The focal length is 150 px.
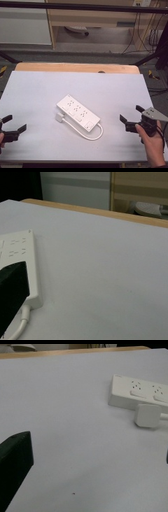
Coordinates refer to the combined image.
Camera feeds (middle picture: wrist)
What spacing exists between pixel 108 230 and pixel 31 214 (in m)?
0.277

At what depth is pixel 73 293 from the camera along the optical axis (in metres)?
0.236

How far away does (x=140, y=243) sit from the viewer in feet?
1.097

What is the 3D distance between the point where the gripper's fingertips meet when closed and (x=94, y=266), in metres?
0.170

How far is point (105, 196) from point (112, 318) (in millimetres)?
1428

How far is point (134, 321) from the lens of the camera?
0.632 feet

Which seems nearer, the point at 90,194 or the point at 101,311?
the point at 101,311

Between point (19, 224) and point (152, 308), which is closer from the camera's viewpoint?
point (152, 308)

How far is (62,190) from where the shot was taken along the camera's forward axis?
1.603 metres

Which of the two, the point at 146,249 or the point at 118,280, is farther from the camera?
the point at 146,249

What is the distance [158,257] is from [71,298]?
0.186 meters

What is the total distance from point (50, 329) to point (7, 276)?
0.144 metres

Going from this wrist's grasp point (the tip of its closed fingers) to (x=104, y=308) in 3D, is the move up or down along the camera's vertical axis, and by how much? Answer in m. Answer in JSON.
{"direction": "down", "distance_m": 0.067}

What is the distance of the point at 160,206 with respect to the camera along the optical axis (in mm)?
1772

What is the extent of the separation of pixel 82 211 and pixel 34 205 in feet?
0.626

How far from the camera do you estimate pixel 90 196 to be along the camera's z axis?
4.966 ft

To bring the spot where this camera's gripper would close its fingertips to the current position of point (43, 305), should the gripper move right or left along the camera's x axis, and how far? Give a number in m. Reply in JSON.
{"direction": "left", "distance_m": 0.070}

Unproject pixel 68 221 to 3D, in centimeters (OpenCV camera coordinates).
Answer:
(-4.6, -10.1, 44.6)

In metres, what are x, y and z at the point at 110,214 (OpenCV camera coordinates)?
(0.089, -0.141, 0.513)

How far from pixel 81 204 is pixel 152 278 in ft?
4.855

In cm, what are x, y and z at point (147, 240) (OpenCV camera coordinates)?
(14.3, -3.6, 34.1)

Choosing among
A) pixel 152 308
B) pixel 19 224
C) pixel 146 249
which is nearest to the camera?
pixel 152 308

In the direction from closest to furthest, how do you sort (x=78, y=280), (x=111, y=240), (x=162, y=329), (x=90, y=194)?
1. (x=162, y=329)
2. (x=78, y=280)
3. (x=111, y=240)
4. (x=90, y=194)

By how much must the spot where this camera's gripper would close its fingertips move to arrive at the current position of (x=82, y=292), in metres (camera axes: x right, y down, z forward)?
(-0.012, 0.050, 0.123)

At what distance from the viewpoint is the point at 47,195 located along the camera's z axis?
5.636 ft

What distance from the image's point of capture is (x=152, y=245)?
325mm

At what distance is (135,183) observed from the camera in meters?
1.289
